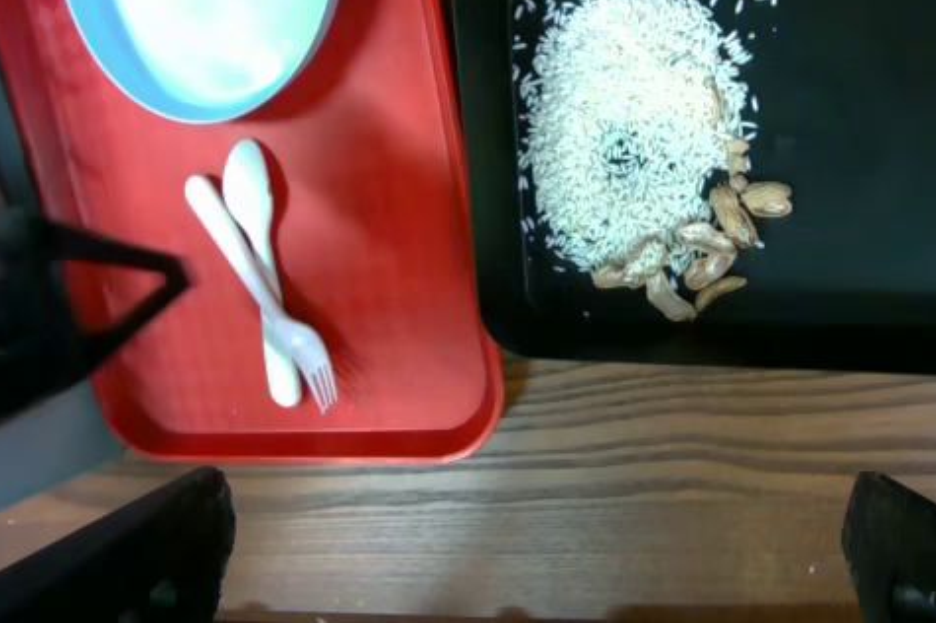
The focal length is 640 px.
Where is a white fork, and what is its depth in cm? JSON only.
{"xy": [296, 336], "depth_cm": 36.9}
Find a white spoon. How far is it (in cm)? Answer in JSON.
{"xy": [249, 190], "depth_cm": 36.2}
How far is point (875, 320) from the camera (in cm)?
28.0
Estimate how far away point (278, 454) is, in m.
0.39
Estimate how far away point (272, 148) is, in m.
0.36
